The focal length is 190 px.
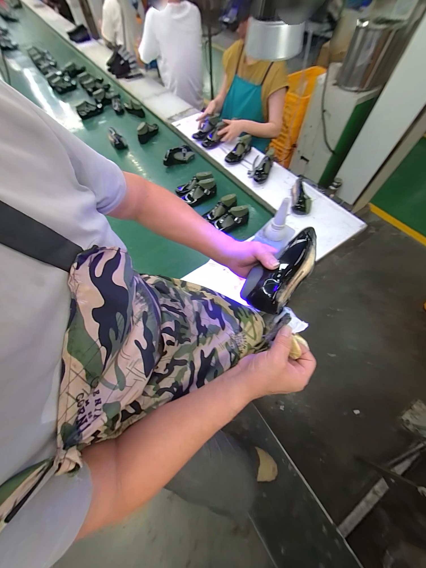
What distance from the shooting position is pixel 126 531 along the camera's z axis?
94.3cm

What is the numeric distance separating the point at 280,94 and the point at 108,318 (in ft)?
4.69

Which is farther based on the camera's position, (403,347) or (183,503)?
(403,347)

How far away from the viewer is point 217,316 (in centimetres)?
54.9

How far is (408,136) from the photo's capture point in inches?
49.07

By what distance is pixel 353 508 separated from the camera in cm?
94.2

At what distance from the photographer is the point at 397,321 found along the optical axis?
4.639 ft

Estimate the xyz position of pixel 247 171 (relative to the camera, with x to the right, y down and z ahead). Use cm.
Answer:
(18.4, -60.6, 104.5)

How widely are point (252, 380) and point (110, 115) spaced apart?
2.14 metres

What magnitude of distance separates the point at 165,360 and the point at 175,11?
7.721 ft

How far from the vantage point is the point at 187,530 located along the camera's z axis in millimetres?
951

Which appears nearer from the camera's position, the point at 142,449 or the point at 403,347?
the point at 142,449

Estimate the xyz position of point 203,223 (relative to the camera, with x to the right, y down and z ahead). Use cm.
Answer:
(-2.0, -12.8, 41.1)

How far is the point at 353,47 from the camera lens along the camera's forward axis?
3.642ft

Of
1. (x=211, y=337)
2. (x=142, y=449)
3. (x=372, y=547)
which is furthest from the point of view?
(x=372, y=547)

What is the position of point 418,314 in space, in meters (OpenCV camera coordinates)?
(1.506, 0.223, 1.422)

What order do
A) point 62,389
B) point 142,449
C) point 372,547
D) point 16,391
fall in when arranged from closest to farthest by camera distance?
1. point 16,391
2. point 62,389
3. point 142,449
4. point 372,547

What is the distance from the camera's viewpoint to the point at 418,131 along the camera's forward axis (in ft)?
4.22

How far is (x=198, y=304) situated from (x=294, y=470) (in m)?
0.86

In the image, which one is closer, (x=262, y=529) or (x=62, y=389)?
(x=62, y=389)

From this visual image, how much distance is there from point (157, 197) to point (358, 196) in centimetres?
183.9

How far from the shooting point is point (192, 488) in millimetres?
407

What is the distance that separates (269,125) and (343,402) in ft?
5.71
